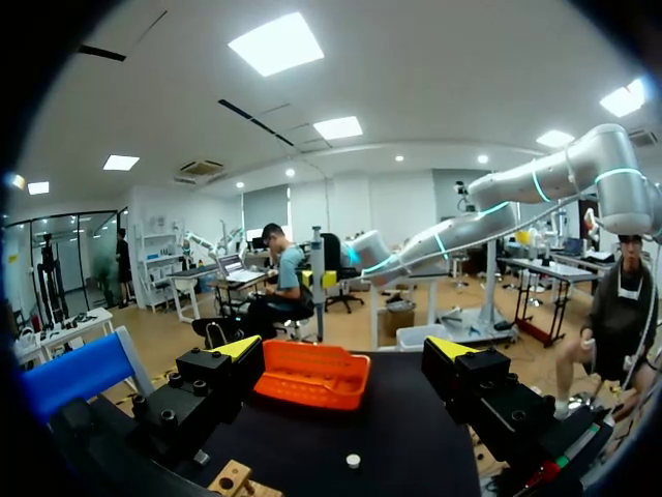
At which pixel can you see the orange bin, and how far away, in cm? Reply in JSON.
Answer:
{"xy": [311, 376], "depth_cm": 53.7}

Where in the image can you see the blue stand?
(78, 376)

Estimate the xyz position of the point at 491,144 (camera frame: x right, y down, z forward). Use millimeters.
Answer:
(2673, -2042, 2844)

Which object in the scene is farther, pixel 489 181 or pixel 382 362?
pixel 382 362

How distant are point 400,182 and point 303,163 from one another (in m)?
2.344

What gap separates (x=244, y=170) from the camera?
3911 mm

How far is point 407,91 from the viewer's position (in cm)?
180.4

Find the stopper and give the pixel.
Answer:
[352, 460]

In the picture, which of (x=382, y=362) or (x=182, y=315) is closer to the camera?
(x=382, y=362)

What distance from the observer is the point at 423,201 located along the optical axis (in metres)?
4.851

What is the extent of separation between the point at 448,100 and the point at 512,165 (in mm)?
3199

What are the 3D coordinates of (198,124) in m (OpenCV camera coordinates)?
(-1.745, -1.630, 1.866)

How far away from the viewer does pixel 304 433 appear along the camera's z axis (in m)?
0.331

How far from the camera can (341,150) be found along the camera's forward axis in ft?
11.442

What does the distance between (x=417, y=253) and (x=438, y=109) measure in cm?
261.8

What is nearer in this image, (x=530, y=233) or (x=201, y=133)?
(x=201, y=133)

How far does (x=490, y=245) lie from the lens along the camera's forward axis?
1861 millimetres

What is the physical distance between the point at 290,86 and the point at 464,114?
220.1cm

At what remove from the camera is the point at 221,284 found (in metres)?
1.852

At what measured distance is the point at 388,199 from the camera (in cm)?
498.8
